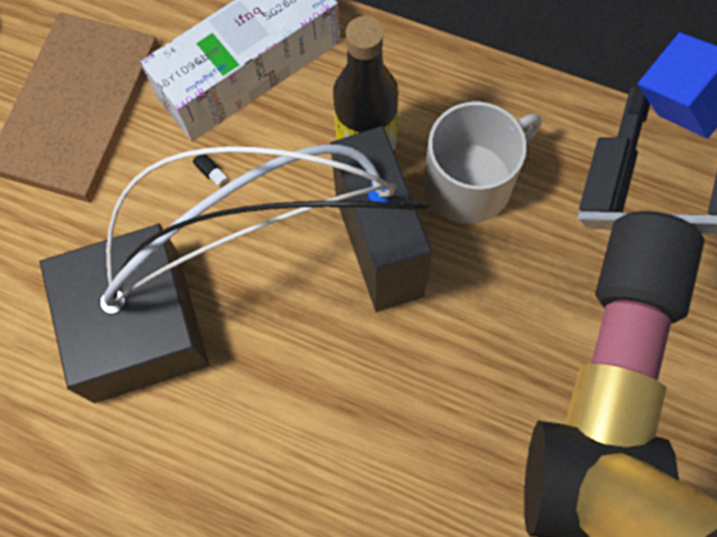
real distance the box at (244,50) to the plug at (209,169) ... 0.127 m
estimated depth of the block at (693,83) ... 0.573 m
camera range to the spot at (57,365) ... 0.835 m
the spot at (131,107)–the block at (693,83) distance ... 0.589 m
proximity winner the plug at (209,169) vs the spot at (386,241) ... the spot at (386,241)
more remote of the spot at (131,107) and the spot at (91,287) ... the spot at (131,107)
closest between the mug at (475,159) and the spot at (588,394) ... the spot at (588,394)
